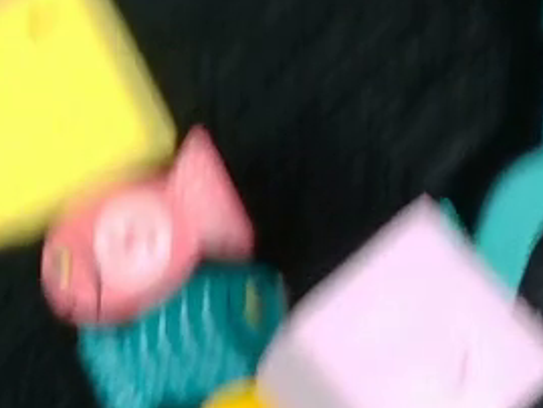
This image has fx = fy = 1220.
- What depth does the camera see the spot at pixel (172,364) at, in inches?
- approx. 9.7 in
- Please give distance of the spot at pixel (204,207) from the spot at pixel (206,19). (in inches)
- approx. 1.6 in
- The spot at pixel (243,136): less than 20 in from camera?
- yep
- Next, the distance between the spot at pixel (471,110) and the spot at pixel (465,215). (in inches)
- approx. 0.9 in
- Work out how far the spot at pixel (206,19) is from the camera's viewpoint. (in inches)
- approx. 10.2 in
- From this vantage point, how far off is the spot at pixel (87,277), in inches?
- approx. 9.6 in
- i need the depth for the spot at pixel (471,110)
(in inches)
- approx. 10.1 in
